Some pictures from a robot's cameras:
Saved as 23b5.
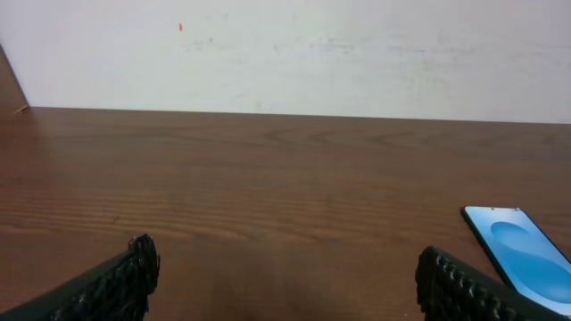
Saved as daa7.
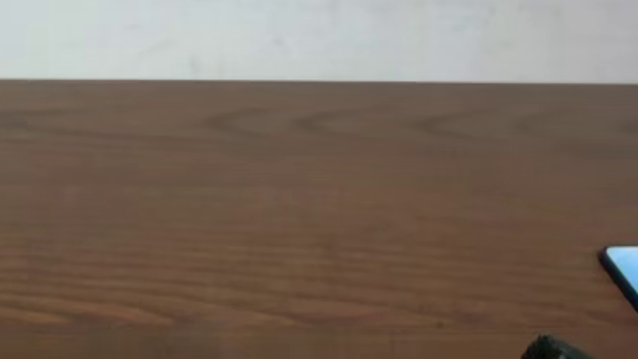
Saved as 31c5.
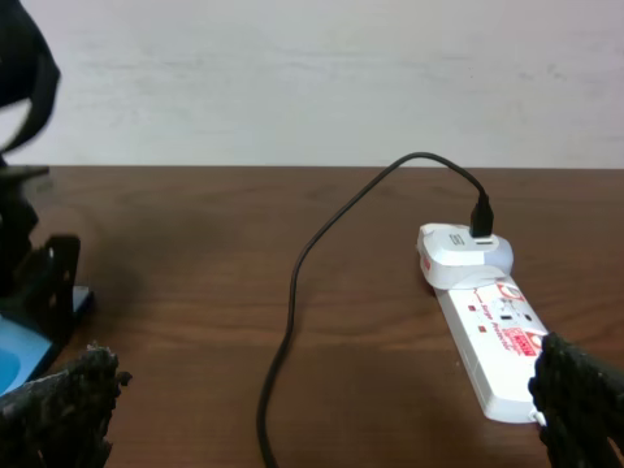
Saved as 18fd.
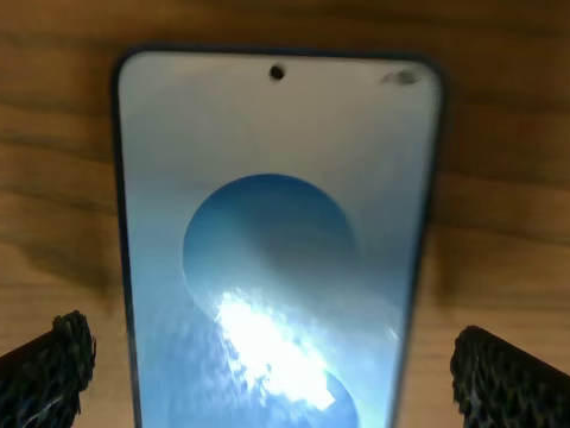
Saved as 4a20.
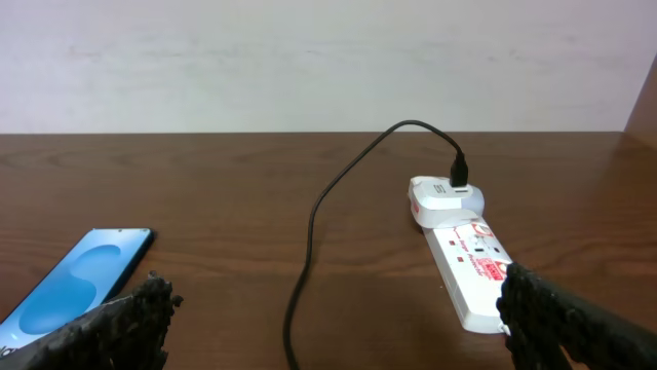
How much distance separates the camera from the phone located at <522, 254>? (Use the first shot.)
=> 30.0 cm
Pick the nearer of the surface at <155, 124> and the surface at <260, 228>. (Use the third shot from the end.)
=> the surface at <260, 228>
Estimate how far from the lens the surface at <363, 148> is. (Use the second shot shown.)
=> 50.0 cm
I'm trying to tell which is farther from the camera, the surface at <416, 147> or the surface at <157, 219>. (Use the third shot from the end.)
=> the surface at <416, 147>
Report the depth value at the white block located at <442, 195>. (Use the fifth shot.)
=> 33.1 cm
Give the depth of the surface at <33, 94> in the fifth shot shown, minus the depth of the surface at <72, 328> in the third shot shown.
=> 27.5 cm
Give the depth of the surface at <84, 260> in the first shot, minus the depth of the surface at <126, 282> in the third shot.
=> -9.6 cm
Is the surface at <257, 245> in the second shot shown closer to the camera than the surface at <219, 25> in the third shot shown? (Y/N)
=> Y
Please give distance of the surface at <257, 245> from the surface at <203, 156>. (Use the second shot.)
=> 12.4 cm
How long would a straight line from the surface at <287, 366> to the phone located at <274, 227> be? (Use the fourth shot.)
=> 4.0 cm
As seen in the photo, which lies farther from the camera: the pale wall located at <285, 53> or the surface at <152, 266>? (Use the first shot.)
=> the pale wall located at <285, 53>
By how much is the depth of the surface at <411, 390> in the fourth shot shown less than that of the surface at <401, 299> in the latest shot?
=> 17.7 cm
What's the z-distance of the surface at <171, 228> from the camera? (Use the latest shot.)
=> 38.1 cm
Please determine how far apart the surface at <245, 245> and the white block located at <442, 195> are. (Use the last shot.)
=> 21.0 cm
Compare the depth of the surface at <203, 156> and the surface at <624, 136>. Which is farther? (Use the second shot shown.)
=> the surface at <624, 136>
